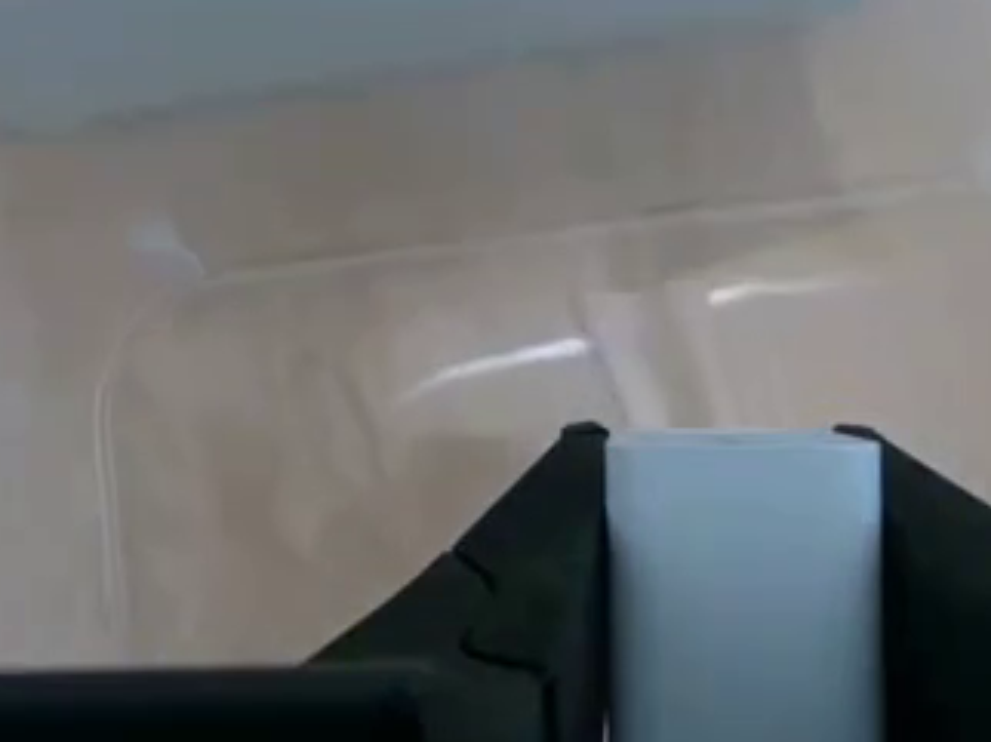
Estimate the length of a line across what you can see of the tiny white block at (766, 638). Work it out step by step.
True span ≈ 2.2 cm
Opposite edges: (611, 640), (879, 637)
Span in pixels = √((879 - 611)² + (640 - 637)²) = 268 px
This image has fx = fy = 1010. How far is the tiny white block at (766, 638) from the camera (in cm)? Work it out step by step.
Distance = focal length × true span / span in pixels = 1010 × 2.2 / 268 = 8.3 cm
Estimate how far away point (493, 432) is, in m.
0.166
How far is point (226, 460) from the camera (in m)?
0.160
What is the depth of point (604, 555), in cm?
8.5
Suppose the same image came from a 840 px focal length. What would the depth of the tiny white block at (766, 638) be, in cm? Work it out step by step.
Distance = focal length × true span / span in pixels = 840 × 2.2 / 268 = 6.9 cm
